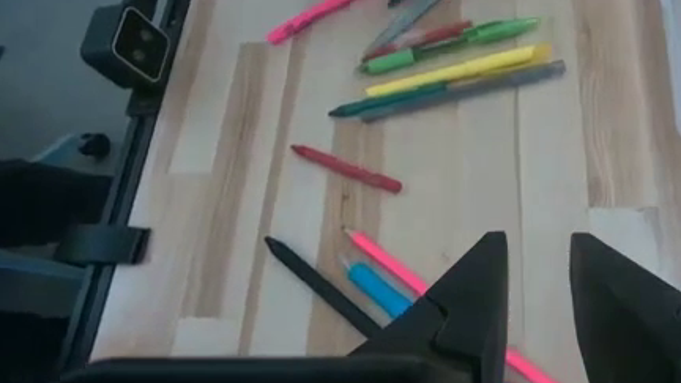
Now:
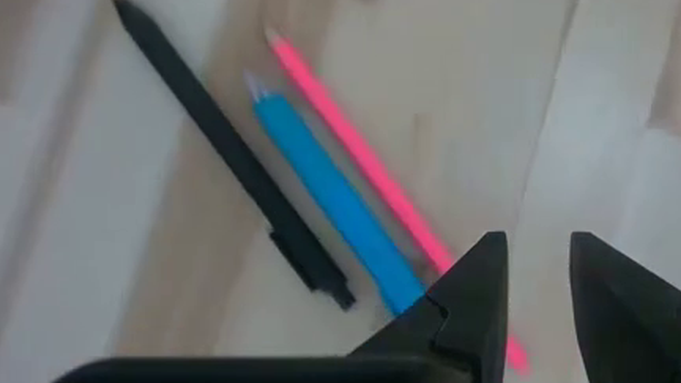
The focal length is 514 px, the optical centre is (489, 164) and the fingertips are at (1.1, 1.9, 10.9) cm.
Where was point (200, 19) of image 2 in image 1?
[312, 238]
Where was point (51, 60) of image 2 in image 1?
[239, 287]
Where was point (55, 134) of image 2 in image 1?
[246, 327]
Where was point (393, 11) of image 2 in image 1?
[414, 197]
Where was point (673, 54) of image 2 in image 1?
[590, 162]
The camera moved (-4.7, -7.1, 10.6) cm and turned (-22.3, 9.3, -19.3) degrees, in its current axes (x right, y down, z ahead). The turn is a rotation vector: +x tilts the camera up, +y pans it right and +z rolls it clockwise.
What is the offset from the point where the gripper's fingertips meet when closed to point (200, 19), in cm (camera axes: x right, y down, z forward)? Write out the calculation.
In image 1: (312, 238)
Lens distortion: small
Corrected for the turn = (312, 238) rotated by (22.3, -9.3, 19.3) degrees = (221, -51)
Shift in y = -51 − 19 = -70 px
Pixels from centre = -51 − 164 = -215 px
Depth = (focal length × move down − pixels from centre × move ahead) / shift = (514 × (-7.1) − (-215) × 10.6) / (-70) = (-3649.4 − (-2279)) / (-70) = -1370.4 / (-70) = 19.6 cm
Right of the camera = (x − centre x) × depth / focal length = (200 − 489) × 19.6 / 514 = -11.0 cm
Down from the camera = (y − centre y) × depth / focal length = (19 − 164) × 19.6 / 514 = -5.5 cm
Offset = (right, down, depth) − fingertips = (-11.0, -5.5, 19.6) − (1.1, 1.9, 10.9) = (-12.1, -7.4, 8.7) cm
Between the fingers? no
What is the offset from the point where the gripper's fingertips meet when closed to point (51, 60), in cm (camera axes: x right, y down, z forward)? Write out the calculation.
In image 1: (239, 287)
Lens distortion: small
Corrected for the turn = (239, 287) rotated by (22.3, -9.3, 19.3) degrees = (126, -27)
Shift in y = -27 − 60 = -87 px
Pixels from centre = -27 − 164 = -191 px
Depth = (focal length × move down − pixels from centre × move ahead) / shift = (514 × (-7.1) − (-191) × 10.6) / (-87) = (-3649.4 − (-2024.6)) / (-87) = -1624.8 / (-87) = 18.7 cm
Right of the camera ≈ -16.2 cm
Down from the camera ≈ -3.8 cm
Offset = (right, down, depth) − fingertips = (-16.2, -3.8, 18.7) − (1.1, 1.9, 10.9) = (-17.3, -5.7, 7.8) cm
Between the fingers? no
